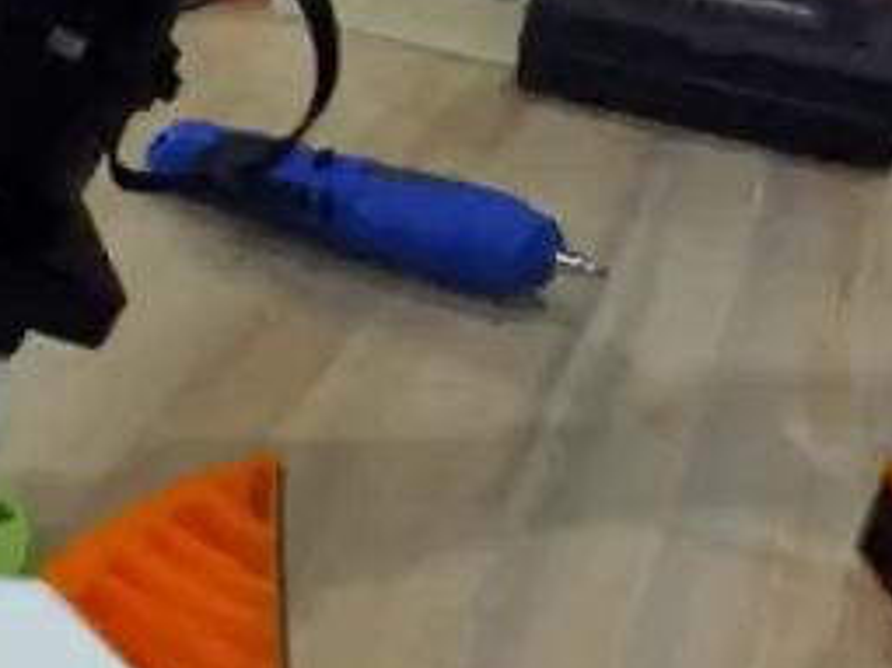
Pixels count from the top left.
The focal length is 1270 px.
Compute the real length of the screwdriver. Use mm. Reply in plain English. Somewhere around 225 mm.
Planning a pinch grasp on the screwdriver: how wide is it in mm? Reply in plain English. 44 mm or so.
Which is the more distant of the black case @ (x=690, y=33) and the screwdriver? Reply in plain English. The black case is more distant.
